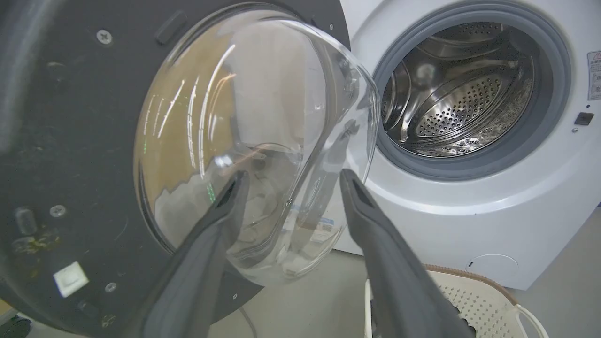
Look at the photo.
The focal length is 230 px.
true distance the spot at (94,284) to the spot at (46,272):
0.035 metres.
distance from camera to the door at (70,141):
0.134 metres.
